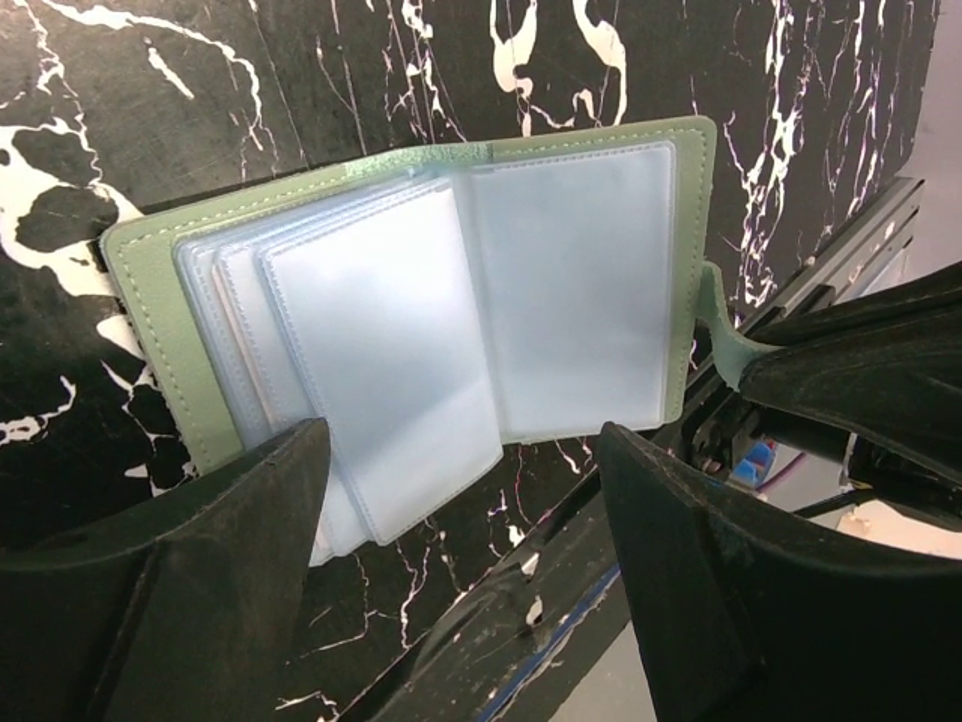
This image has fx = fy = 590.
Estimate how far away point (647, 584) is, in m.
0.11
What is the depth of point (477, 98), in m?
0.17
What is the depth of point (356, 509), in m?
0.17
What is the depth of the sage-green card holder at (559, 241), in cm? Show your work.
Actual size ~ 14.2 cm
Opposite edges: (170, 407), (700, 259)
Apparent size = sqrt((700 - 170)**2 + (407 - 259)**2) = 550 px
Depth = focal length * actual size / apparent size = 590 * 14.2 / 550 = 15.2 cm
